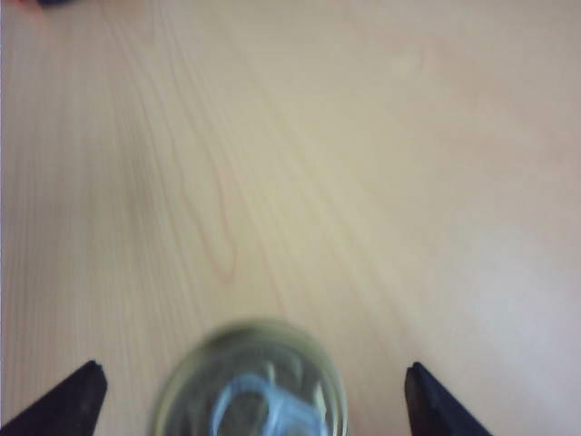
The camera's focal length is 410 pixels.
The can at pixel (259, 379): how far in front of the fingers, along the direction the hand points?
63 mm
